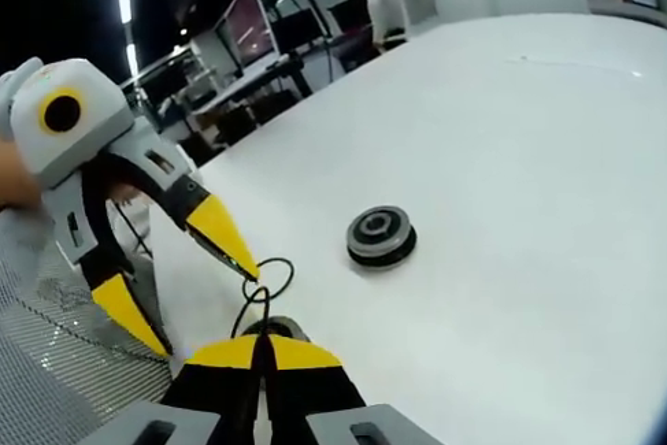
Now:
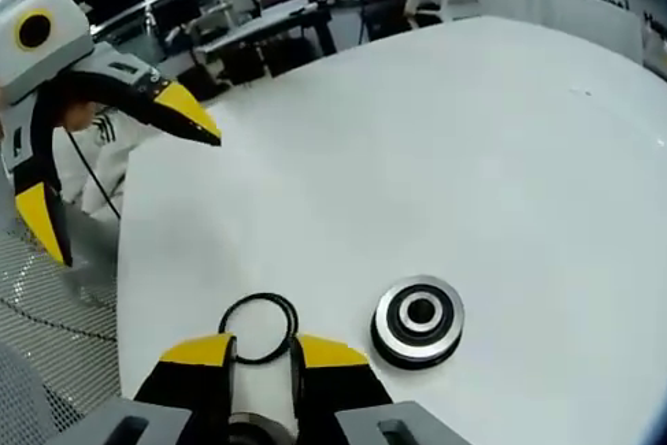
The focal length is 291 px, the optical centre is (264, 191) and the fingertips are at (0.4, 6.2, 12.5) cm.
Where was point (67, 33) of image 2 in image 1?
[100, 113]
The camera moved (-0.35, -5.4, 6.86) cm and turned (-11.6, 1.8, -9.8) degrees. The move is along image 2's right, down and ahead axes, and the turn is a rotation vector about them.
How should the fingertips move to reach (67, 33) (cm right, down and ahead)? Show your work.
Match in image 1: (100, 113)
Lens distortion: too large to triangulate
Estimated depth ≈ 13.7 cm
Right of the camera ≈ -12.8 cm
Down from the camera ≈ -10.4 cm
Offset = (right, down, depth) − fingertips = (-12.8, -10.4, 13.7) − (0.4, 6.2, 12.5) = (-13.2, -16.6, 1.2) cm
Between the fingers? no
